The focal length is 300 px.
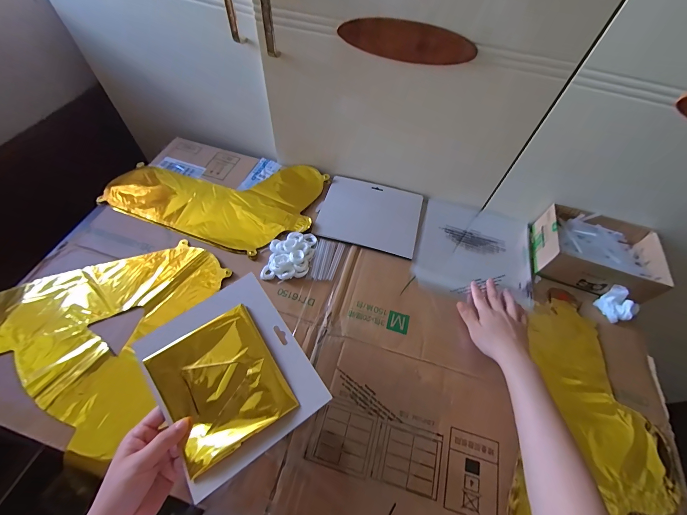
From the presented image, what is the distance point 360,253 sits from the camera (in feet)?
1.830

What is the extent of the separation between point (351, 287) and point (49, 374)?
1.461 feet

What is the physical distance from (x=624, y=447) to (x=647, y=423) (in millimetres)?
64

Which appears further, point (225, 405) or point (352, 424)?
point (352, 424)

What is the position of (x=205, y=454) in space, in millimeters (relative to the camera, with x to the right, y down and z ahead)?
(-145, 208, 319)

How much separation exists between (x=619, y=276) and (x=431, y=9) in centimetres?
88.8

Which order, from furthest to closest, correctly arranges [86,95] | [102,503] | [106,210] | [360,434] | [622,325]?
[86,95]
[106,210]
[622,325]
[360,434]
[102,503]

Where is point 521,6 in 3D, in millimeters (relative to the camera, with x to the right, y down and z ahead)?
(493, -696, 836)

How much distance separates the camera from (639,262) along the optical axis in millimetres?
542

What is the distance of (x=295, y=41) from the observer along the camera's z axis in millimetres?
482

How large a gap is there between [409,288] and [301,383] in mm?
255

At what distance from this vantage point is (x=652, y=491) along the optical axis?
40.0 centimetres

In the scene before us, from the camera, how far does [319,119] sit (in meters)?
0.602

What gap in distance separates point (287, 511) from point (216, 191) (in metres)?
0.534

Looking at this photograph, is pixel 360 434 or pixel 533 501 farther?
pixel 360 434

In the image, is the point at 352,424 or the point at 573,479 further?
the point at 352,424

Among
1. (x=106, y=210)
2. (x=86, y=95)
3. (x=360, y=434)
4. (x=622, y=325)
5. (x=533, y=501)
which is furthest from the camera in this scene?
(x=86, y=95)

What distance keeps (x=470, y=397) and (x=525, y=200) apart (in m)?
0.397

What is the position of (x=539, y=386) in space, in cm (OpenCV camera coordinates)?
(25.0, 16.4, 38.6)

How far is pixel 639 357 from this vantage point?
49.4cm

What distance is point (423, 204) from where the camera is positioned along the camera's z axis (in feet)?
2.079

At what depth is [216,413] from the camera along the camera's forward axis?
0.339 metres

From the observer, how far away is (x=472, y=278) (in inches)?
21.40
